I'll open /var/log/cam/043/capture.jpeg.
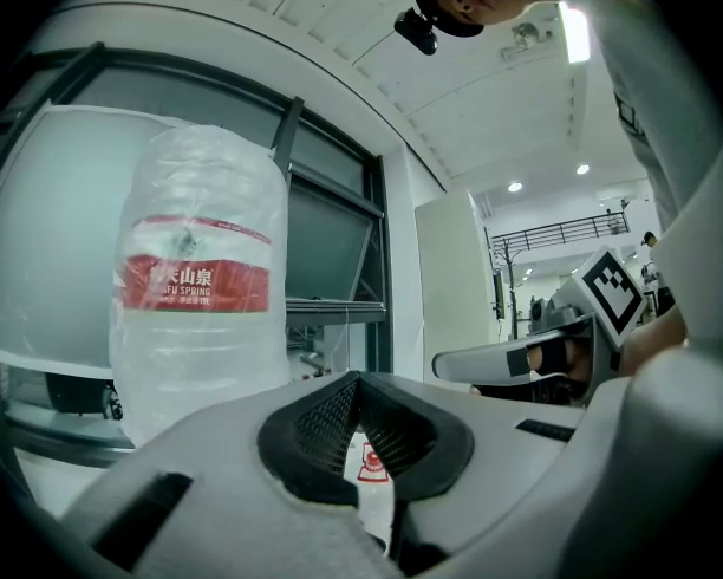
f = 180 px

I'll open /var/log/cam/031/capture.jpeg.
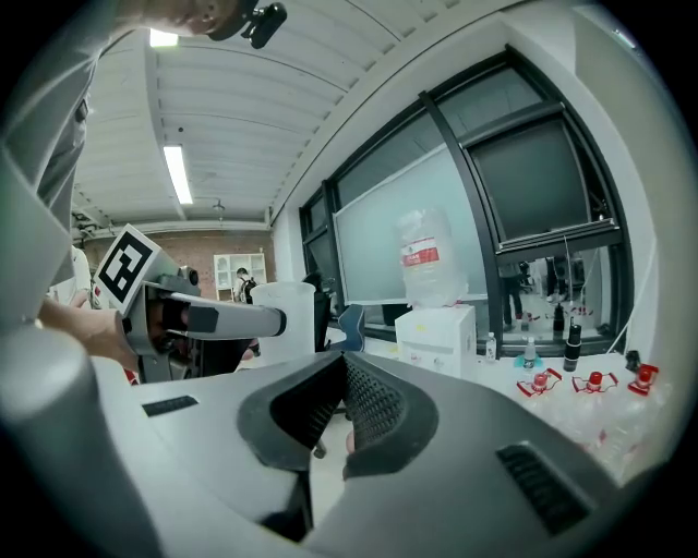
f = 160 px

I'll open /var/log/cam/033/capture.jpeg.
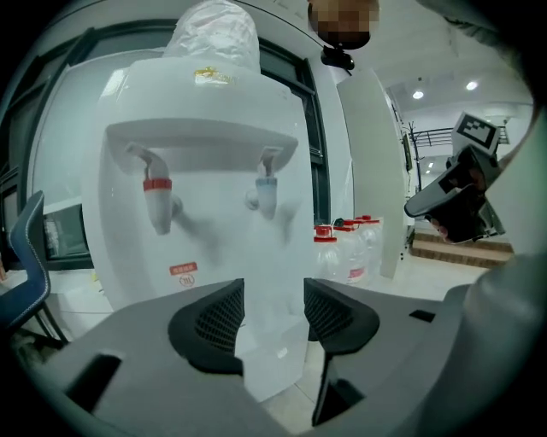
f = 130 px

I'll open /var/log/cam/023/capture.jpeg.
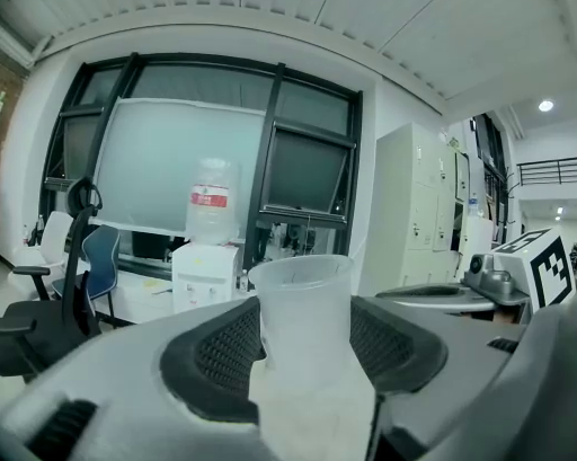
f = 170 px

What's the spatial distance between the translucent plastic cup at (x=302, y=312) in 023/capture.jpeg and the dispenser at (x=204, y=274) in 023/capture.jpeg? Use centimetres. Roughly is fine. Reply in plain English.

Straight-line distance, the translucent plastic cup at (x=302, y=312) in 023/capture.jpeg to the dispenser at (x=204, y=274) in 023/capture.jpeg: 83 centimetres.

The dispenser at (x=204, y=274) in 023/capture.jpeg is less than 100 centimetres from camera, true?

Yes.

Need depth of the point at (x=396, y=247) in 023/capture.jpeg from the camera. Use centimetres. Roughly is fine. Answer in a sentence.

The camera sees the point at (x=396, y=247) in 023/capture.jpeg at a depth of 102 centimetres.

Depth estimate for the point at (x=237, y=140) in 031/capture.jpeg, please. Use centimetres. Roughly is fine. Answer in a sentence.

The camera's distance to the point at (x=237, y=140) in 031/capture.jpeg comes out to 139 centimetres.

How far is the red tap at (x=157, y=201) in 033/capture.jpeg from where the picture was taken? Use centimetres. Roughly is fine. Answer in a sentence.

From the lens, the red tap at (x=157, y=201) in 033/capture.jpeg is about 9 centimetres away.

